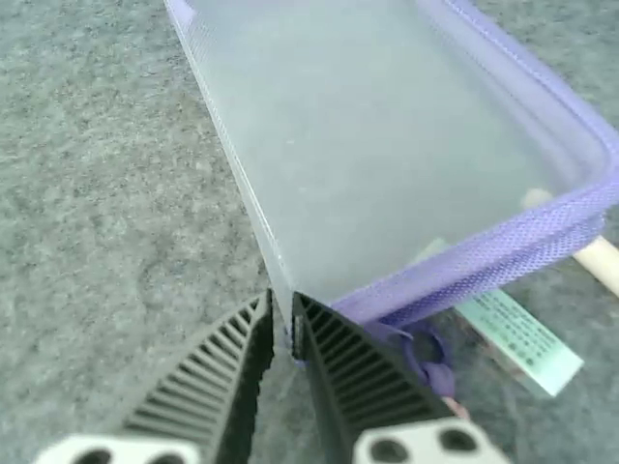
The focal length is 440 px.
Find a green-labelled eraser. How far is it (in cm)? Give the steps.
Position in the image: (517, 338)
Opposite edges: (496, 362), (535, 318)
Size in the image = √((535 − 496)² + (362 − 318)²) = 59 px
Actual size ≈ 2.0 cm
Distance = focal length × actual size ÷ size in the image = 440 × 2.0 ÷ 59 = 14.9 cm
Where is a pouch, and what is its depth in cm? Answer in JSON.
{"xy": [387, 145], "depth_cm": 19.3}
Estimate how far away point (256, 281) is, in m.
0.17
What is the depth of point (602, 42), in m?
0.21
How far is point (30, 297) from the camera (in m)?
0.17
